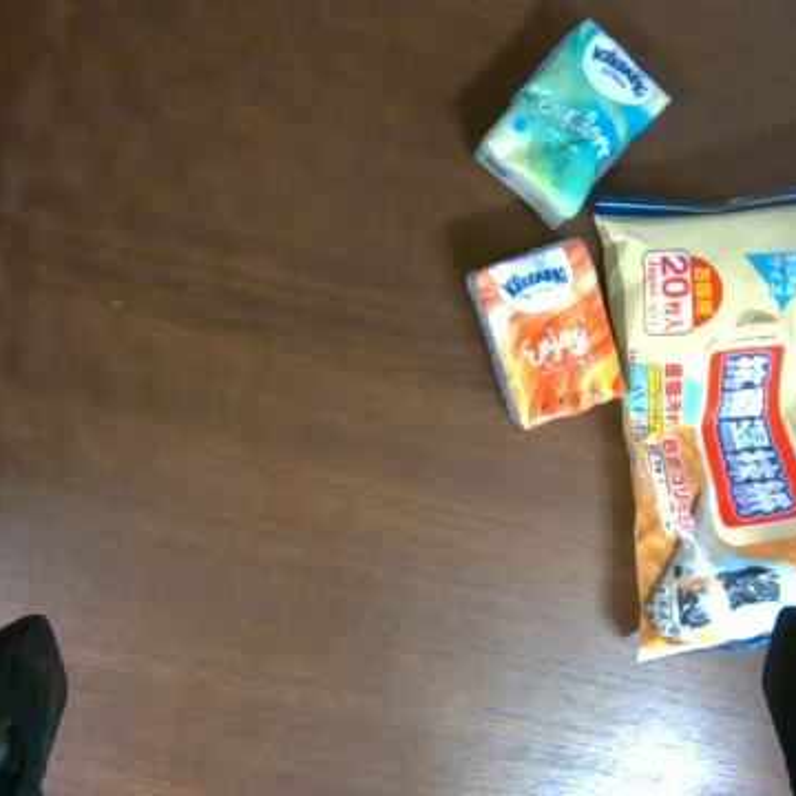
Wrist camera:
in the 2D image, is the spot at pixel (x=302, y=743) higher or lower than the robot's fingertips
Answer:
lower
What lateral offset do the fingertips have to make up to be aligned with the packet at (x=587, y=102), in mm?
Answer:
right by 71 millimetres
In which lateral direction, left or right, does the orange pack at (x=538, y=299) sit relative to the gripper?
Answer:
right
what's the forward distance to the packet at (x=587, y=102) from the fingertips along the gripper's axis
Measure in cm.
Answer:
~26.2 centimetres
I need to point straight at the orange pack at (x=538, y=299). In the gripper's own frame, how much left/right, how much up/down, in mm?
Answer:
right by 51 millimetres, down by 26 millimetres
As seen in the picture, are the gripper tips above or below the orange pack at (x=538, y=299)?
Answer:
below
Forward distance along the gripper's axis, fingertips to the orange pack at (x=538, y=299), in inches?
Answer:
~9.0 inches
